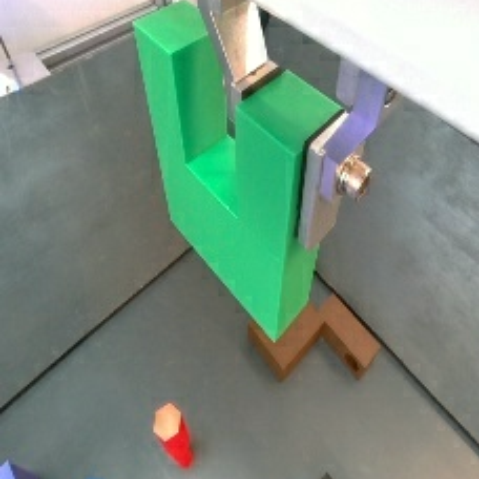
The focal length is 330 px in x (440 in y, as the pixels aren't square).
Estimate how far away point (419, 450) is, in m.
0.358
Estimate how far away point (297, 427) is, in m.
0.363
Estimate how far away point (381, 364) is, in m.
0.401
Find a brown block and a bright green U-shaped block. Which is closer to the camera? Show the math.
Brown block: at (282, 356), depth ≈ 36.7 cm
Bright green U-shaped block: at (261, 215), depth ≈ 15.0 cm
Comparison: 15.0 < 36.7
Closer to the camera: bright green U-shaped block
